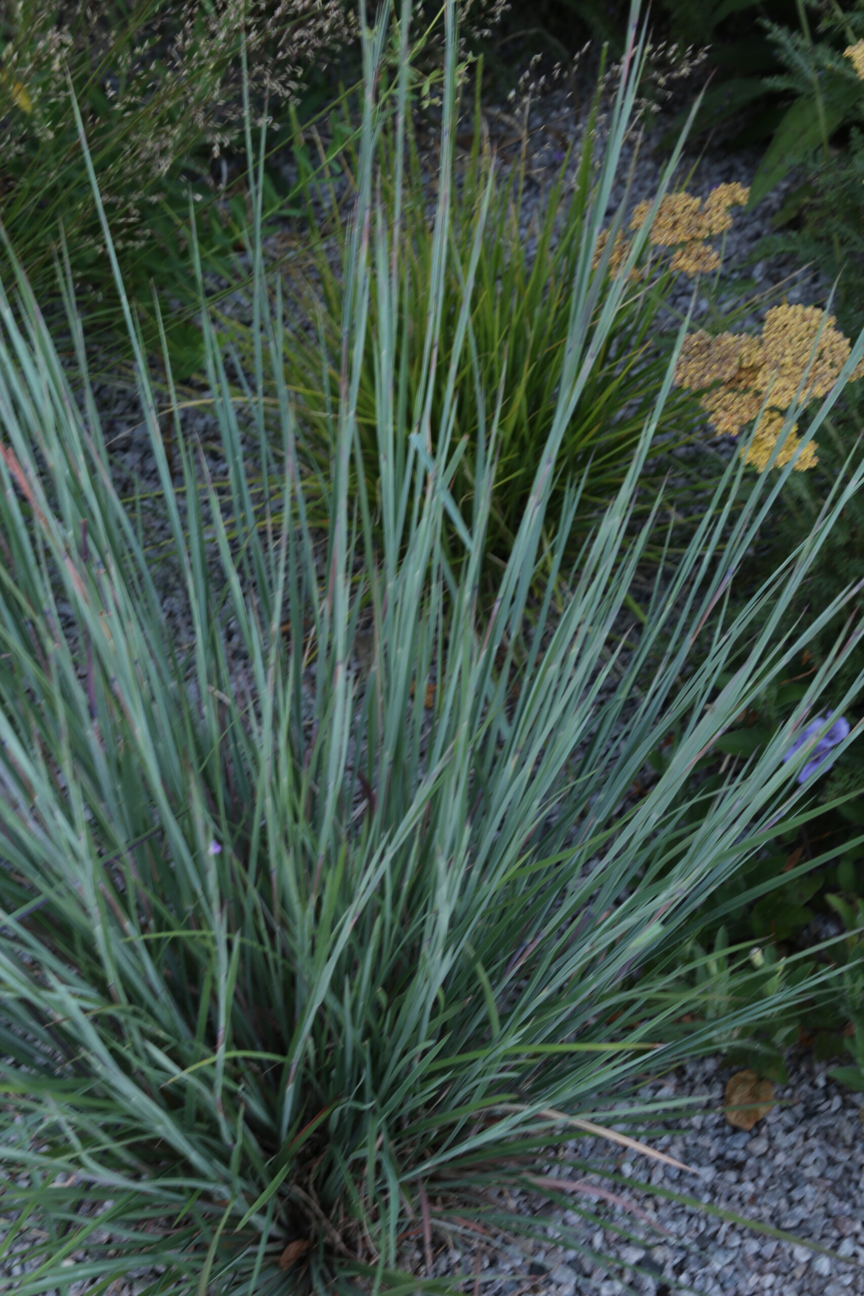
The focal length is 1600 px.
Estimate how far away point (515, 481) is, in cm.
119.5
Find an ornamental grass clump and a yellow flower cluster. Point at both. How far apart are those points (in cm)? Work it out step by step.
Ornamental grass clump: at (494, 334), depth ≈ 116.7 cm
Yellow flower cluster: at (679, 230), depth ≈ 108.0 cm
Gap across the image ≈ 13.3 cm
Depth gap = 116.7 - 108.0 = 8.7 cm
Straight-line distance = sqrt(gap across the image^2 + depth gap^2) = sqrt(13.3^2 + 8.7^2) = 15.9 cm
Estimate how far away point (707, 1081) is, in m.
1.029
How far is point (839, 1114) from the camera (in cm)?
101.4
